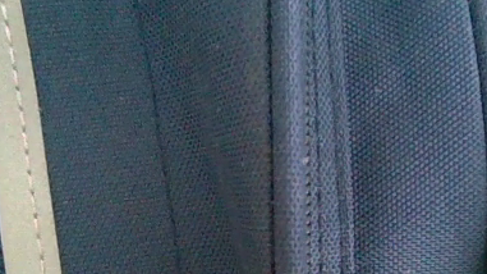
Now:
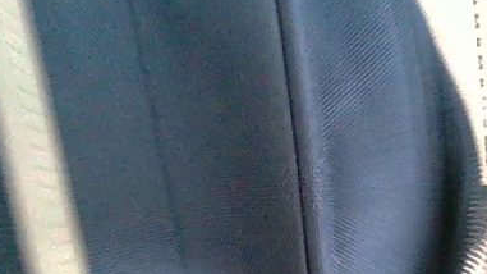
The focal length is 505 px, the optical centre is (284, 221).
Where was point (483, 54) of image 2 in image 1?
out of view
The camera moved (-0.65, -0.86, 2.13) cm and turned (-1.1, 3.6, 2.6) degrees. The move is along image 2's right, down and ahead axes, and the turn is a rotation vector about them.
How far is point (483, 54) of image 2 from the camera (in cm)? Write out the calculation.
In image 1: out of view, so can't triangulate
Estimated depth ≈ 73.3 cm
